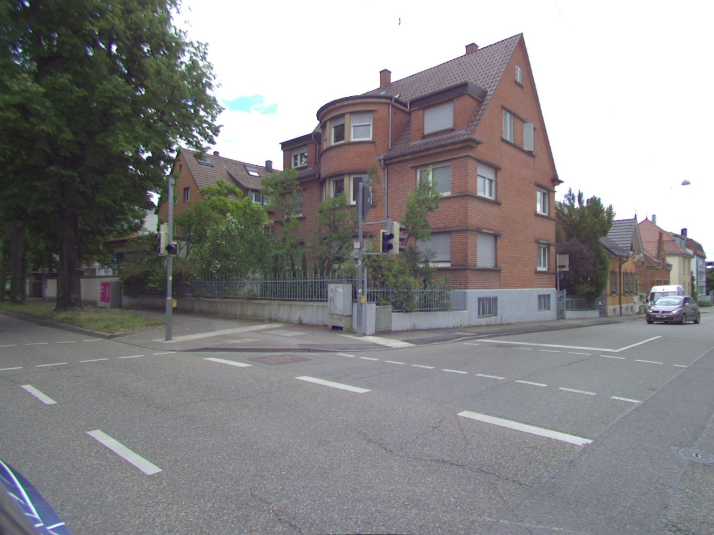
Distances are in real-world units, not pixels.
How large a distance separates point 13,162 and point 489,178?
19047 mm

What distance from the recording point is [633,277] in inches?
1476

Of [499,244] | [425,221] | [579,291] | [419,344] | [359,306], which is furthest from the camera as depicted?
[579,291]

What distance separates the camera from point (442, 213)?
18134 millimetres

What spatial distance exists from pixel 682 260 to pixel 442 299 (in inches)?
2313

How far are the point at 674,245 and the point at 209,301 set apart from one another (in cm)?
6437

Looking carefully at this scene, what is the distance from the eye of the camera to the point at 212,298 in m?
19.6

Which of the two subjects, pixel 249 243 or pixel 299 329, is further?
pixel 249 243

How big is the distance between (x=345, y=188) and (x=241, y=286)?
880 centimetres

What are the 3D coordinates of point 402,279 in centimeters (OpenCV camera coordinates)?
(151, 38, 1469)

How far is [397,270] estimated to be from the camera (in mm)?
13841

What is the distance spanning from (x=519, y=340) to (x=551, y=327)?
720cm

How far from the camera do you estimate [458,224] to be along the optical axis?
57.9ft

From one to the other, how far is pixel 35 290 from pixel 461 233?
41.7 metres

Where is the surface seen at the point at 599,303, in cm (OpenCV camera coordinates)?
(1666, 241, 3006)

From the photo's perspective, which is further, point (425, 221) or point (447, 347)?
point (425, 221)

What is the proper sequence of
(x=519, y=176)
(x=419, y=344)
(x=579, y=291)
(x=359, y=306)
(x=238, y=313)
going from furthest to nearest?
(x=579, y=291) → (x=519, y=176) → (x=238, y=313) → (x=359, y=306) → (x=419, y=344)

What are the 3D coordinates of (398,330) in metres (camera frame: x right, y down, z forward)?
(1.30, 1.92, 13.87)

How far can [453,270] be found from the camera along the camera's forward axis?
17.7 metres

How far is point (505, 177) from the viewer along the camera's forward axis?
65.4 ft

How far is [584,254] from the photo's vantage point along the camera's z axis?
26135 mm

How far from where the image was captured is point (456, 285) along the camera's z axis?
17.7 meters

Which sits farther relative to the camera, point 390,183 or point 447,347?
point 390,183
